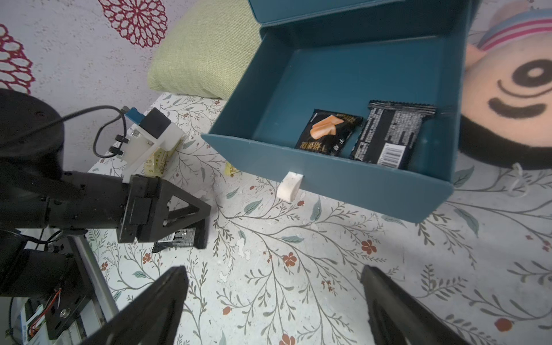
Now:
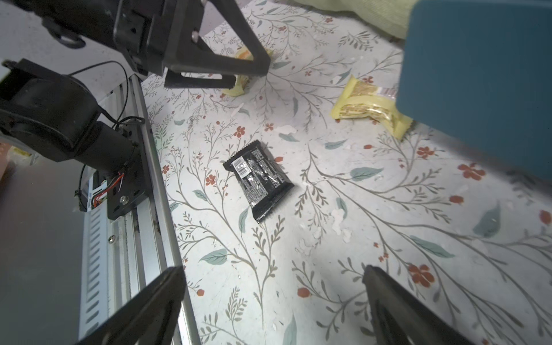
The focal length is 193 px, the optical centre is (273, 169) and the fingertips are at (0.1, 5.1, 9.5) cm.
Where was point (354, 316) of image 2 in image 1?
[258, 308]
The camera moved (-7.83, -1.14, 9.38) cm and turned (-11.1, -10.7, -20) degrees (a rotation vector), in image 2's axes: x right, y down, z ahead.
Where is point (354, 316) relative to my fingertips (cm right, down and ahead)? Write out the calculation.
In image 1: (258, 308)
Lens distortion: small
Without the rotation = (258, 308) rotated by (11.1, 10.7, 20) degrees = (258, 251)
Disparity in x = 258 − 354 = -96 px
Pixels from centre = 258 − 273 = -15 px
Depth = (focal length × move right − pixels from centre × move ahead) ÷ disparity = (193 × (-7.83) − (-15) × 9.38) ÷ (-96) = (-1511.19 − (-140.7)) ÷ (-96) = -1370.49 ÷ (-96) = 14.3 cm
Right of the camera ≈ 6.0 cm
Down from the camera ≈ 10.2 cm
From the fingertips = (right, down, depth) − fingertips = (6.0, 10.2, 14.3) − (0.1, 5.1, 9.5) = (5.9, 5.1, 4.8) cm
Would the fingertips close on that exact spot? no
